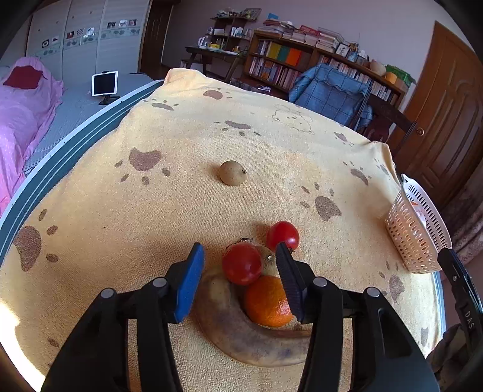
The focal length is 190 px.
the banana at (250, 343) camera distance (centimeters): 8.6
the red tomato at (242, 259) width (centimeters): 2.5
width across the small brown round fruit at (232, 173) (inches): 1.0
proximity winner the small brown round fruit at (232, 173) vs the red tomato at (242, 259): red tomato
